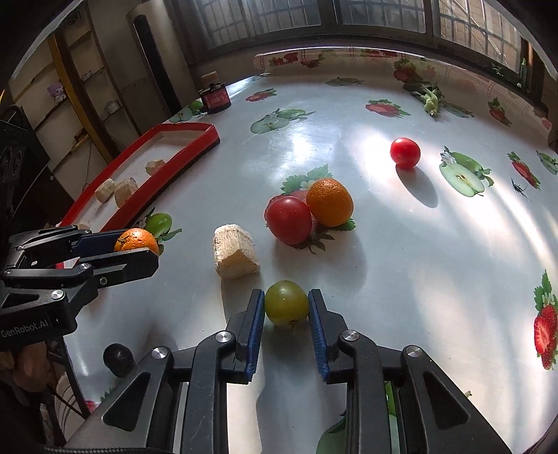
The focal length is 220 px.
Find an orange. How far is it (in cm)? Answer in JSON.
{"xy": [328, 199], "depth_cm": 13.9}
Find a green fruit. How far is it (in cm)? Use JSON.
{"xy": [285, 305], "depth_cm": 11.0}
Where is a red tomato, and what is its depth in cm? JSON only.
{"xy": [404, 152], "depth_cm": 16.8}
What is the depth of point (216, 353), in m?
0.07
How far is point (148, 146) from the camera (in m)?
0.34
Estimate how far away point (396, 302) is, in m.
0.12
